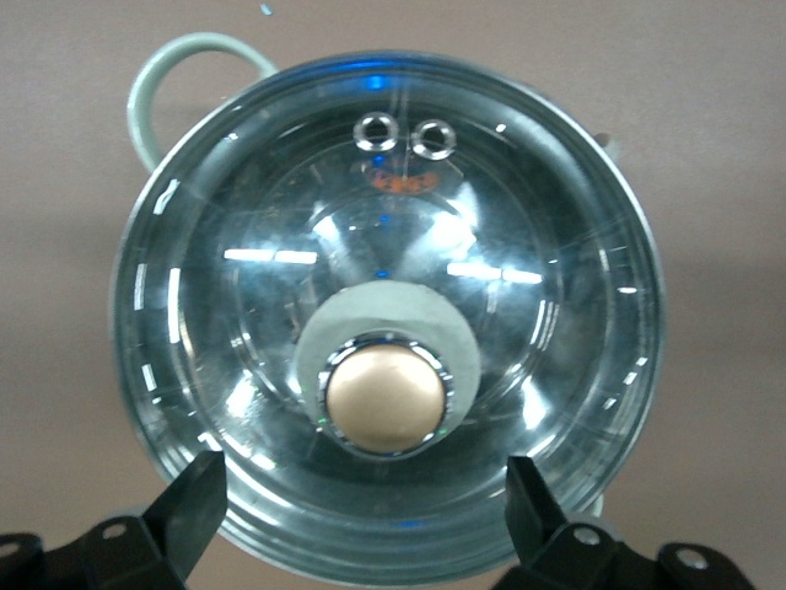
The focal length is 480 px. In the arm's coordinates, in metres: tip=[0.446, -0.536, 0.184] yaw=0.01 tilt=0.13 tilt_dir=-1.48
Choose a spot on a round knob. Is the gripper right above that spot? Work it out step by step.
Round knob: at (385, 396)
Going straight down, the gripper lands at: (379, 329)
Offset right in the picture ≈ 0.007 m
Offset up in the picture ≈ 0.034 m, after correcting for the viewing angle (in raw pixels, the point is below the landing spot)
Picture right, in the arm's axes = (cos(yaw), sin(yaw)) = (cos(0.01), sin(0.01)) = (1.000, 0.010)
Picture up, in the arm's axes = (-sin(yaw), cos(yaw)) = (-0.010, 1.000)
Move = offset right × picture right + offset up × picture up = 0.007 × (1.000, 0.010) + 0.034 × (-0.010, 1.000) = (0.007, 0.034) m
New position = tip + move = (0.446, -0.536) + (0.007, 0.034) = (0.453, -0.502) m
Distance to move = √(0.007² + 0.034²) = 0.035 m
Lined up (within 0.02 m)? 0.035 ≥ 0.02, so no
